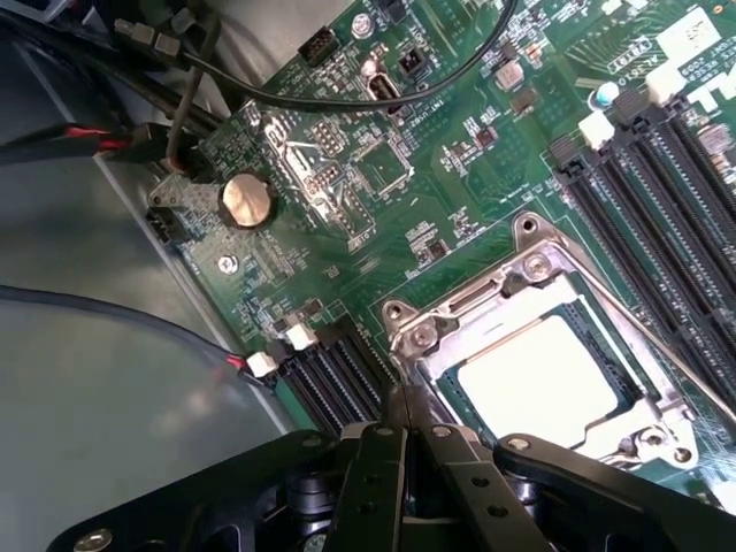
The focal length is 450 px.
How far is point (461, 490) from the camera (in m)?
0.08
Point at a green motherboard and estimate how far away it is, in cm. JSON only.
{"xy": [391, 174], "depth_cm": 16.2}
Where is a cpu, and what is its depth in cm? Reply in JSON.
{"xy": [542, 380], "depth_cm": 15.4}
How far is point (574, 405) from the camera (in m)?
0.15
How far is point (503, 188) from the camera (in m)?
0.15
